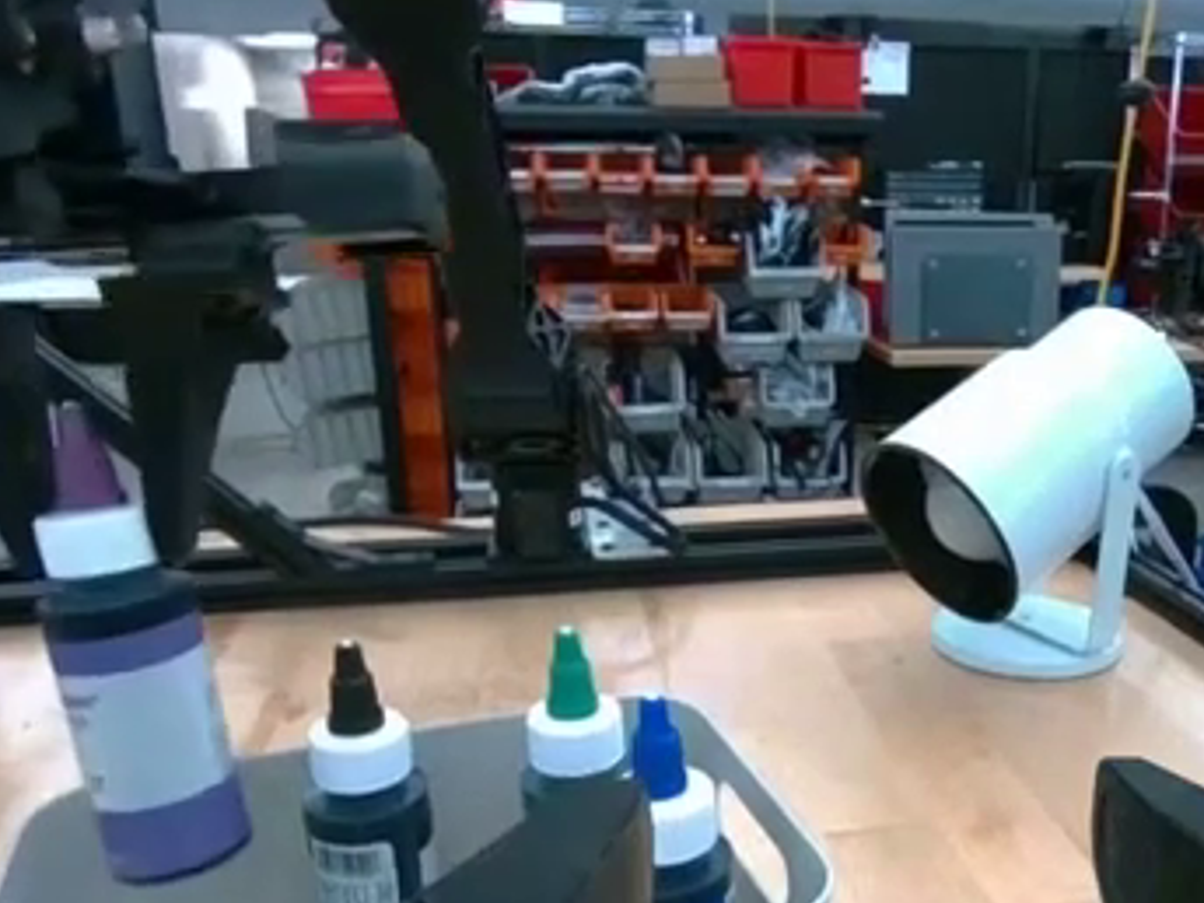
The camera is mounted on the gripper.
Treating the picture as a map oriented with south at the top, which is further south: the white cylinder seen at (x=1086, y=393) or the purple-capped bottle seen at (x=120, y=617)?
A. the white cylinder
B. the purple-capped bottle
A
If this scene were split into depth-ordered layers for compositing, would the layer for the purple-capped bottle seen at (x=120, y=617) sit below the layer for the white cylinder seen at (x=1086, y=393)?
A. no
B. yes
A
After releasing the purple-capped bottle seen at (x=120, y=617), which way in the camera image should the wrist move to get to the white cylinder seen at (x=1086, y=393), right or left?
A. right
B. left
A
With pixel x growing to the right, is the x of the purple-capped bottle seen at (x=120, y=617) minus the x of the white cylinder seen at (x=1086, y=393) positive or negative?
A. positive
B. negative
B
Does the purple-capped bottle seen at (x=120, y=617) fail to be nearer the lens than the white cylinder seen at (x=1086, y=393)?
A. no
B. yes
A
